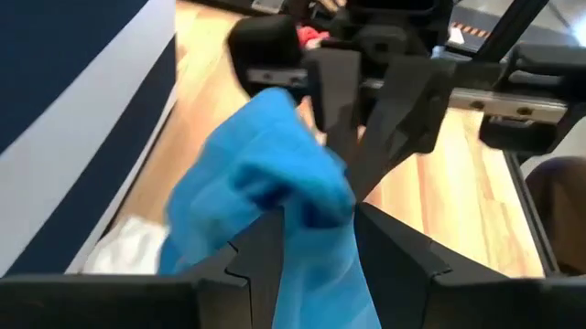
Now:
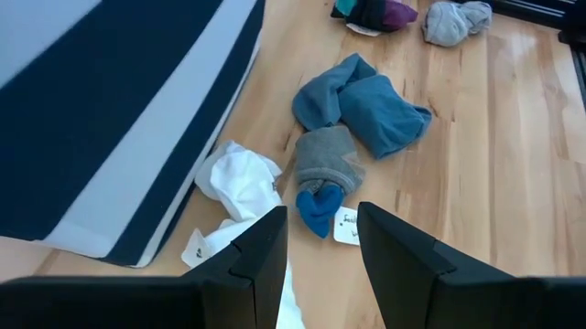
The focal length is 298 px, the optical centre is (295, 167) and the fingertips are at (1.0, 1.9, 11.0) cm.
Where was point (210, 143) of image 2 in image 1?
[105, 221]
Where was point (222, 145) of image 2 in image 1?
[121, 223]
